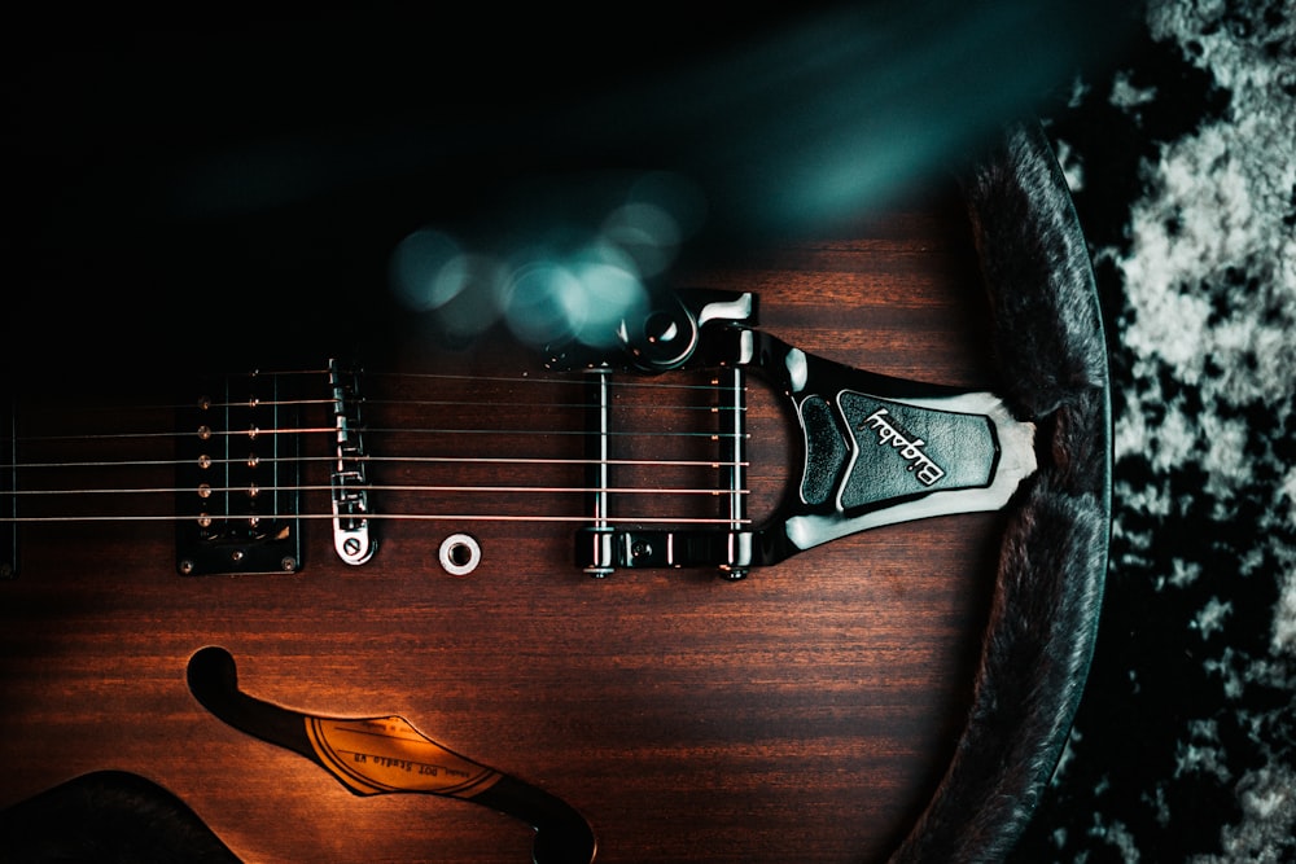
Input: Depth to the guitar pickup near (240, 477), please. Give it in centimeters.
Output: Approx. 38.5 centimeters
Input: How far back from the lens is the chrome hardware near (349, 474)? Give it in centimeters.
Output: Approx. 37.5 centimeters
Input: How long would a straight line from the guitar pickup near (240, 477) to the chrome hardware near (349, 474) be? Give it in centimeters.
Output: Approx. 4.3 centimeters
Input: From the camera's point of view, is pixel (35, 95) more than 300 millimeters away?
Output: Yep
